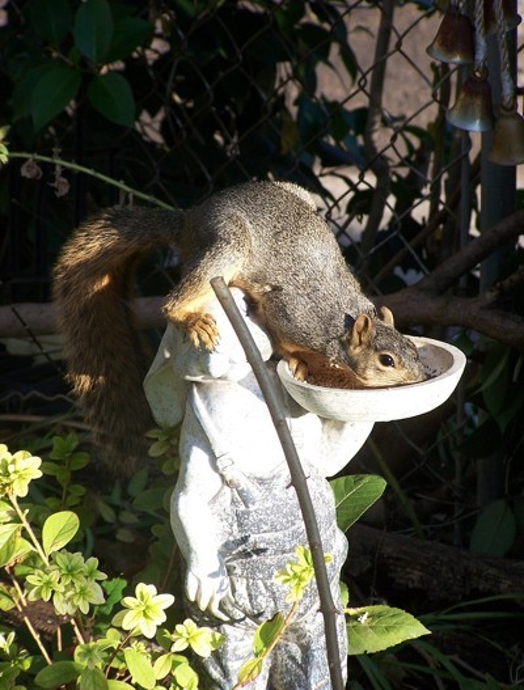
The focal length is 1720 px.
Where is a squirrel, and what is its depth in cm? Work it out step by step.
Location: (246, 261)
Edge pixels: (58, 313), (359, 284)
Size in pixels = sqrt((359 - 58)^2 + (313 - 284)^2) = 302 px
Real size ≈ 22.3 cm
Distance from the camera = focal length * real size / size in pixels = 1720 * 22.3 / 302 = 127.0 cm
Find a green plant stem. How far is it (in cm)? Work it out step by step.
Location: (91, 174)
Edge pixels: (12, 151), (172, 206)
Size in pixels = sqrt((172 - 12)^2 + (206 - 151)^2) = 169 px
Real size ≈ 15.1 cm
Distance from the camera = focal length * real size / size in pixels = 1720 * 15.1 / 169 = 153.7 cm
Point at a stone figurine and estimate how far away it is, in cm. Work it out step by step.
Location: (246, 502)
Edge pixels: (211, 305), (286, 686)
Size in pixels = sqrt((286 - 211)^2 + (686 - 305)^2) = 388 px
Real size ≈ 28.0 cm
Distance from the camera = focal length * real size / size in pixels = 1720 * 28.0 / 388 = 124.1 cm
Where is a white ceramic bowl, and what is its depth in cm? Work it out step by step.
Location: (384, 397)
Edge pixels: (300, 405), (461, 375)
Size in pixels = sqrt((461 - 300)^2 + (405 - 375)^2) = 164 px
Real size ≈ 11.1 cm
Distance from the camera = focal length * real size / size in pixels = 1720 * 11.1 / 164 = 116.4 cm
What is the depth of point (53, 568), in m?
1.251
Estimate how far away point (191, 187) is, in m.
1.921
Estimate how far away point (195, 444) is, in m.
1.237
